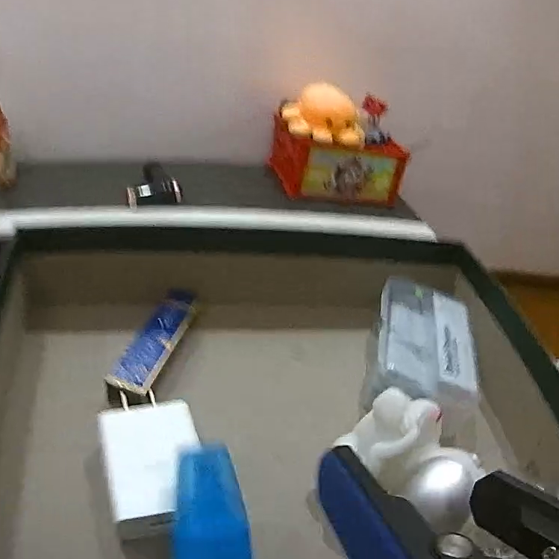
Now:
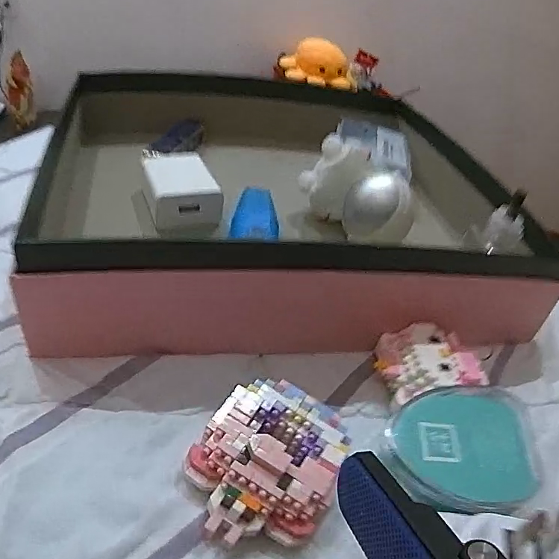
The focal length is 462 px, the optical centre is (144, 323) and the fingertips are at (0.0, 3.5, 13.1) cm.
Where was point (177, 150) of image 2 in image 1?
[153, 385]
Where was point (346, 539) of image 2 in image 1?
out of view
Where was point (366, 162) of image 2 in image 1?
[436, 427]
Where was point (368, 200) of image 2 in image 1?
[432, 495]
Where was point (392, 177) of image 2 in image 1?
[464, 451]
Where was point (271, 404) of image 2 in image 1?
out of view
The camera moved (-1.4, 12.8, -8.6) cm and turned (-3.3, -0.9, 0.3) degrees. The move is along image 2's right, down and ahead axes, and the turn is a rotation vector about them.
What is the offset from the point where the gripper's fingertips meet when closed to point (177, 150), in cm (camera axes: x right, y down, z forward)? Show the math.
Same point in image 1: (153, 385)
Lens distortion: small
Without the rotation = (153, 385) rotated by (3.3, 0.9, -0.3) degrees = (160, 358)
Parallax in y = 358 - 150 = 208 px
Pixels from centre = 358 - 323 = 35 px
Depth = (focal length * move down - pixels from centre * move ahead) / parallax = (462 * 12.8 - 35 * (-8.6)) / 208 = (5913.6 - (-301)) / 208 = 6214.6 / 208 = 29.9 cm
Right of the camera ≈ 2.3 cm
Down from the camera ≈ -11.8 cm
Offset = (right, down, depth) - fingertips = (2.3, -11.8, 29.9) - (0.0, 3.5, 13.1) = (2.3, -15.3, 16.8) cm
Between the fingers? no
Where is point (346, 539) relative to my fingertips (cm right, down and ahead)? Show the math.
Same point in image 1: out of view, so can't triangulate
Depth ≈ 13.8 cm
Right of the camera ≈ 7.1 cm
Down from the camera ≈ 7.6 cm
Offset = (right, down, depth) - fingertips = (7.1, 7.6, 13.8) - (0.0, 3.5, 13.1) = (7.1, 4.1, 0.7) cm
Between the fingers? no
